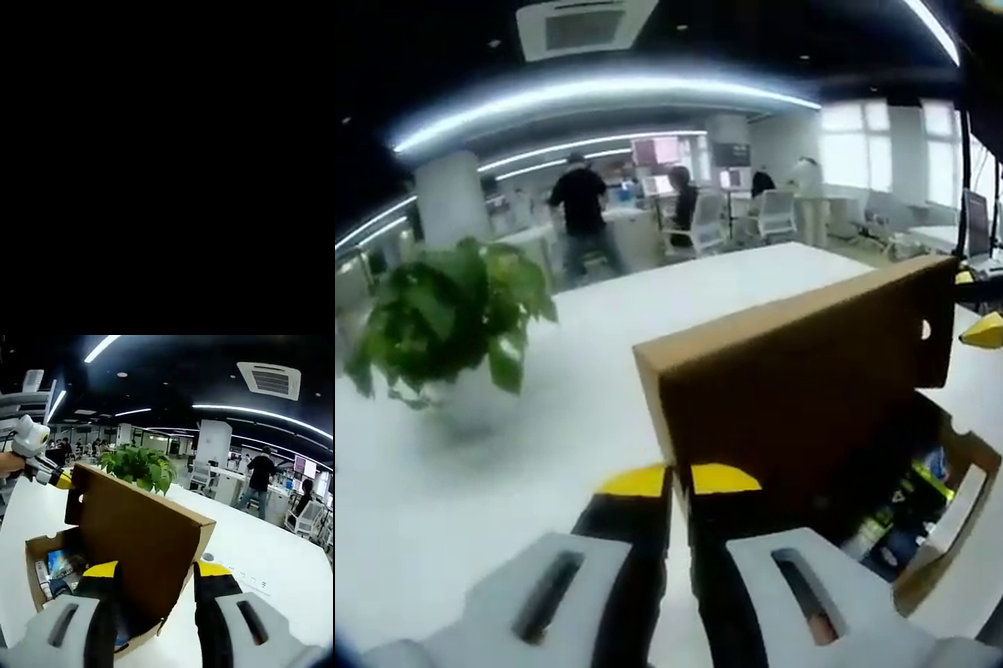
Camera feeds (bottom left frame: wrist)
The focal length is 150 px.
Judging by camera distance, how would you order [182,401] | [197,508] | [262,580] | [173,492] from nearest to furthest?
1. [262,580]
2. [197,508]
3. [173,492]
4. [182,401]

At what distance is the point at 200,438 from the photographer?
5170mm

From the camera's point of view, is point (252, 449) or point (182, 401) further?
point (252, 449)

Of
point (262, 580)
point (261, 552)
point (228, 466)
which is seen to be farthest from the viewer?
point (228, 466)

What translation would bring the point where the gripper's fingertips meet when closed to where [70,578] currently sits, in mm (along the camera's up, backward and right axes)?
(-108, -91, -195)

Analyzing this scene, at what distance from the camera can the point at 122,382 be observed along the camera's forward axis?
2.543m

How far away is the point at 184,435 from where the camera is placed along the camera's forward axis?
530.6cm

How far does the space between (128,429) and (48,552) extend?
19.764ft

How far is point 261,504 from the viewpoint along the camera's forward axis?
7.538 ft

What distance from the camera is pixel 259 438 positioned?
447.9 cm

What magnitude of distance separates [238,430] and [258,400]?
3143 mm

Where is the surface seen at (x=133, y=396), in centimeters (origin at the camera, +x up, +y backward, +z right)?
(313.6, -345.4, -92.2)

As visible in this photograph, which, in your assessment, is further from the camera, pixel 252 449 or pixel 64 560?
pixel 252 449

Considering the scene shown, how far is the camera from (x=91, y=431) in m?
5.230

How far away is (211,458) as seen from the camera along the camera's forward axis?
203.02 inches

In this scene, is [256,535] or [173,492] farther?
[173,492]

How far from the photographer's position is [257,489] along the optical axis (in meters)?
2.268

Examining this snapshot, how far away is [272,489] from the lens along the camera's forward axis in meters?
2.283

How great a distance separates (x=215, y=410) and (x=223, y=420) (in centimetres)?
101.6

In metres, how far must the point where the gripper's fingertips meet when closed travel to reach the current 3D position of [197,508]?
0.694

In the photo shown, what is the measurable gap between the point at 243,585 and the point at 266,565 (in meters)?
0.161

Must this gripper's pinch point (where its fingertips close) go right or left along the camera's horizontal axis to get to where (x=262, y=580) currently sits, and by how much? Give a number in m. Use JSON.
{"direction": "right", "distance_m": 0.300}

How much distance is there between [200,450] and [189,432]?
0.868 meters

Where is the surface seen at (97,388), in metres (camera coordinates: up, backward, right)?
(3.113, -2.785, -1.829)

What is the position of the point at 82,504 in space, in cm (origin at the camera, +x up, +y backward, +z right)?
(-0.7, -28.2, -18.1)

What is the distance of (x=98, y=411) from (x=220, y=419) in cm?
479.4

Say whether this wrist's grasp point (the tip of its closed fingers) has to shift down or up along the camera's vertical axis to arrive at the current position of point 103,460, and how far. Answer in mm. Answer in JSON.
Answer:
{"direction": "up", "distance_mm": 245}
